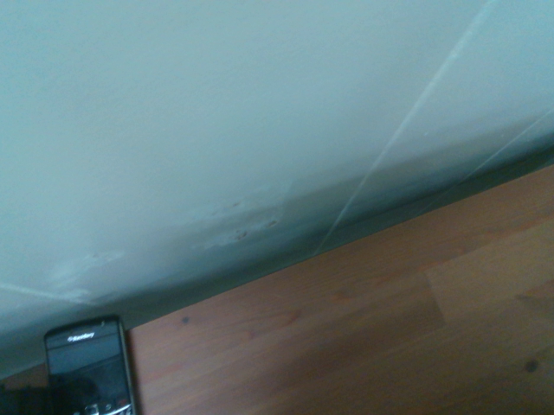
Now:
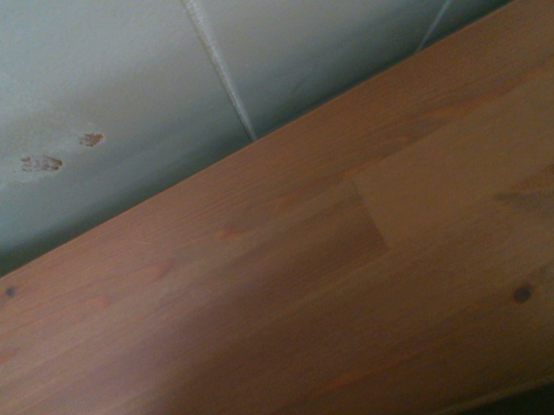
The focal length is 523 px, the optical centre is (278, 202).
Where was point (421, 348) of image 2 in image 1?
[463, 396]
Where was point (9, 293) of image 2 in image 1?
[185, 321]
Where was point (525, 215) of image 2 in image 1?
[535, 312]
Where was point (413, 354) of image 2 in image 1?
[458, 399]
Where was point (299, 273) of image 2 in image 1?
[385, 333]
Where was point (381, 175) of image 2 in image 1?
[443, 273]
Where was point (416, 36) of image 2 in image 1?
[456, 180]
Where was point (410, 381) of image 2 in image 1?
out of view
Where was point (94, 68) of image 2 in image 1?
[315, 187]
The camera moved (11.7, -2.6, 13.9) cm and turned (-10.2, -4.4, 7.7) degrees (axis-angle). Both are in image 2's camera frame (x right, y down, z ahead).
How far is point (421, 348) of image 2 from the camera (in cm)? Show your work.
In image 1: (463, 396)
Lens distortion: small
Corrected for the turn = (463, 396) rotated by (10.2, 4.4, -7.7) degrees = (518, 272)
Shift in x = 518 - 421 = 97 px
Pixels from centre = 518 - 278 = 240 px
Depth = (focal length * move right - pixels from centre * move ahead) / shift = (523 * 11.7 - 240 * 13.9) / 97 = (6119.1 - 3336) / 97 = 2783.1 / 97 = 28.7 cm
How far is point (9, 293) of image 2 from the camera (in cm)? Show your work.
In image 1: (185, 321)
Lens distortion: small
Corrected for the turn = (185, 321) rotated by (10.2, 4.4, -7.7) degrees = (238, 234)
Shift in x = 238 - 9 = 229 px
Pixels from centre = 238 - 278 = -40 px
Depth = (focal length * move right - pixels from centre * move ahead) / shift = (523 * 11.7 - (-40) * 13.9) / 229 = (6119.1 - (-556)) / 229 = 6675.1 / 229 = 29.1 cm
